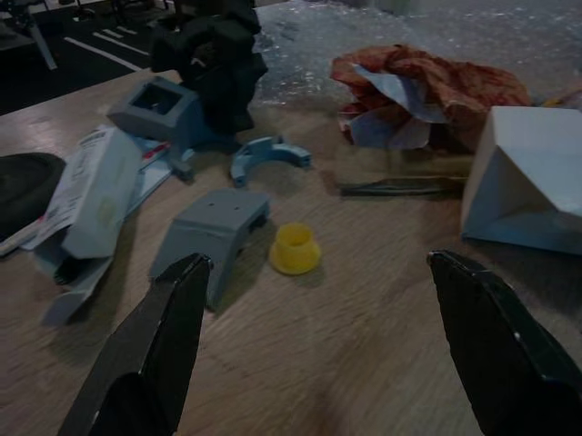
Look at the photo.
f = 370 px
[INFO] the small yellow cap breadth: 2.9 cm
[INFO] farthest of the crumpled orange-red wrapper and the grey block: the crumpled orange-red wrapper
